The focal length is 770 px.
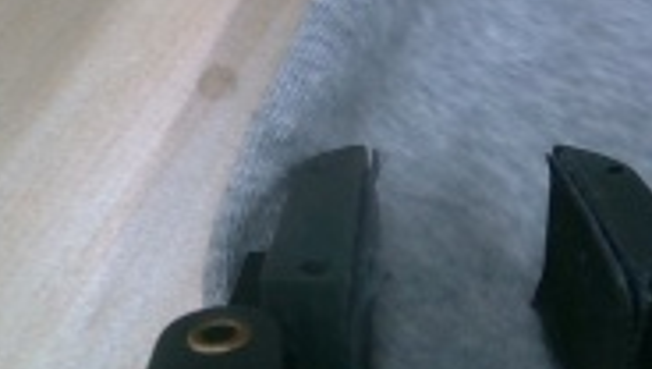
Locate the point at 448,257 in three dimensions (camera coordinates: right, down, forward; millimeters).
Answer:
(15, 9, 95)

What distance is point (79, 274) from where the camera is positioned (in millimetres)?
108

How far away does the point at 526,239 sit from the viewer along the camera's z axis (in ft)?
0.321

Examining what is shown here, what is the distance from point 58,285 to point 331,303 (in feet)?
0.173

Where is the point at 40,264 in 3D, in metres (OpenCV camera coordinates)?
(-0.039, 0.011, 0.108)

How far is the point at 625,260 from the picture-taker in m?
0.072

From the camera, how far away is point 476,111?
0.107m

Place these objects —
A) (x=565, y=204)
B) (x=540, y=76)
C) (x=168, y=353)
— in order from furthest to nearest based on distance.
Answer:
(x=540, y=76) → (x=565, y=204) → (x=168, y=353)

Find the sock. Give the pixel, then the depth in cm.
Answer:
(540, 5), 12.0 cm

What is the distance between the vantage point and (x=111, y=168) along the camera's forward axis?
0.115 meters

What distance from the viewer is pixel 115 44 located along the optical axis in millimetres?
123

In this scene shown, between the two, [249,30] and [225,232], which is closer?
[225,232]

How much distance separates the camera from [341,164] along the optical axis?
0.299 feet

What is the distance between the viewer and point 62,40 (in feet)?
0.402

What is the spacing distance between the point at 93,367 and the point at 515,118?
0.216 ft

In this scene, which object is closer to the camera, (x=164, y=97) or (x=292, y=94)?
(x=292, y=94)

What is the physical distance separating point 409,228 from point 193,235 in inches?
1.30
